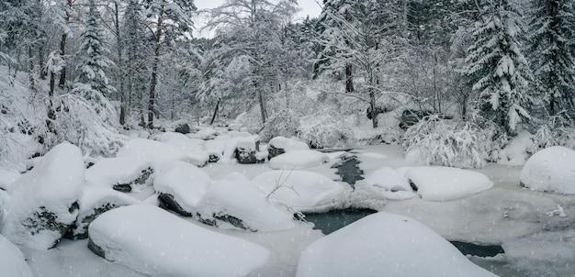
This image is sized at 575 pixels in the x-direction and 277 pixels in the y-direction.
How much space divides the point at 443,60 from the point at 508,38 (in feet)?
14.4

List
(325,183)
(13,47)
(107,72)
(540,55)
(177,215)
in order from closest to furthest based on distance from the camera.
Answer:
(177,215) < (325,183) < (540,55) < (13,47) < (107,72)

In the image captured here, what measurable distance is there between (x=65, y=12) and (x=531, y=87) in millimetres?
18003

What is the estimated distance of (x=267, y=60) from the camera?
57.9ft

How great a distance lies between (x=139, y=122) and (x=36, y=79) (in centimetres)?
1349

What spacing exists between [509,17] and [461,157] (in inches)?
188

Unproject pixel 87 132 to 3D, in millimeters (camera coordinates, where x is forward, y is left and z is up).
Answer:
(8961, 5569, 166)

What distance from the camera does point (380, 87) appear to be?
15.8 meters

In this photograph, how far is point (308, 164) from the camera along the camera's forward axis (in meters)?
10.6

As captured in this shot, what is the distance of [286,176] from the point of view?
27.3ft

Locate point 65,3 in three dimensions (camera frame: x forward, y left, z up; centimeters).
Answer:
(1136, 784, 479)

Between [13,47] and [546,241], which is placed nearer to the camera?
[546,241]

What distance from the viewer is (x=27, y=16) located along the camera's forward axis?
14.2 meters

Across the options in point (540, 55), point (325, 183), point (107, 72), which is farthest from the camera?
point (107, 72)

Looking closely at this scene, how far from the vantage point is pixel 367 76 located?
15.8m

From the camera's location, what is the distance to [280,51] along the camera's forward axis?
56.8ft

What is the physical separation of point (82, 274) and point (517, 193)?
8.31 m

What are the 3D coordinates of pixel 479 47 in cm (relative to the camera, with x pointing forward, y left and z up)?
(1120, -667, 318)

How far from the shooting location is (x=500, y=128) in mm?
10656

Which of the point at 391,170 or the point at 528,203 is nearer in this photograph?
the point at 528,203

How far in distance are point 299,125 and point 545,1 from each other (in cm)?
1050

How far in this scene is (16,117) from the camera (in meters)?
7.03

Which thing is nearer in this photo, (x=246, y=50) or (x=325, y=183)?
(x=325, y=183)
